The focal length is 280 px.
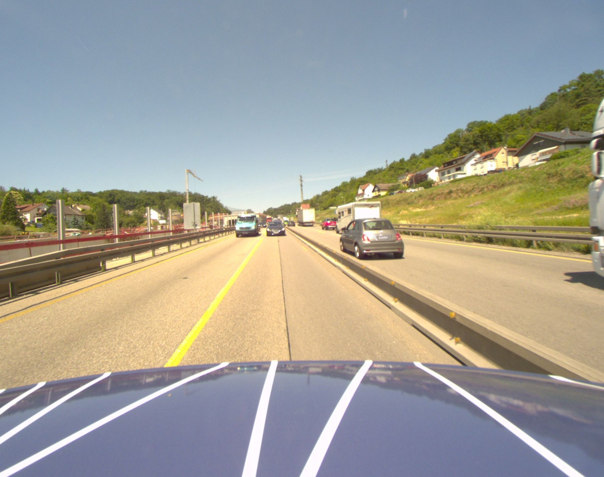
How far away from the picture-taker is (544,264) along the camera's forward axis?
932 cm

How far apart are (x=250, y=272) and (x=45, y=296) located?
17.3 ft

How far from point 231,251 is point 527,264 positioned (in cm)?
1218

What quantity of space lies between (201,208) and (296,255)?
1155cm

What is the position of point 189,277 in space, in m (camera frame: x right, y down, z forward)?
(-3.44, 1.19, 8.19)

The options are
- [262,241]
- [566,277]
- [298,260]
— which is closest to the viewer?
[566,277]

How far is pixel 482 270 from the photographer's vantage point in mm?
8577

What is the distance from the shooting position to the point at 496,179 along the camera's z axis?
5870 centimetres

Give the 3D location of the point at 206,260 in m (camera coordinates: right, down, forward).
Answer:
(-4.31, 0.95, 12.00)

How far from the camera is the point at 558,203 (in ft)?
84.0

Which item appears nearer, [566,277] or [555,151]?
[566,277]

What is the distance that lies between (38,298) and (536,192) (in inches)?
1721

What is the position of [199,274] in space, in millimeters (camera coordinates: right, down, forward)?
(-3299, 1146, 8610)

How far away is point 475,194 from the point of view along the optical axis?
60605 mm

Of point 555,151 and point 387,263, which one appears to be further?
point 555,151

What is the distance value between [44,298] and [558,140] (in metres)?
89.8

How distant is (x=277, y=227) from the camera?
27656mm

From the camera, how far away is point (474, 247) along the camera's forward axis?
13.9m

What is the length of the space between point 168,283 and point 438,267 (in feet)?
26.5

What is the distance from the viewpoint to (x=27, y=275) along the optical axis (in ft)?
19.1

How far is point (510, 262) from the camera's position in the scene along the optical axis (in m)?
9.84

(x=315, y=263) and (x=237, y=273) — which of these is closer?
(x=237, y=273)

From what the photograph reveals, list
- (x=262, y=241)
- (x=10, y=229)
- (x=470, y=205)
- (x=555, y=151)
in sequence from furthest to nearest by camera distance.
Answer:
(x=555, y=151)
(x=10, y=229)
(x=470, y=205)
(x=262, y=241)
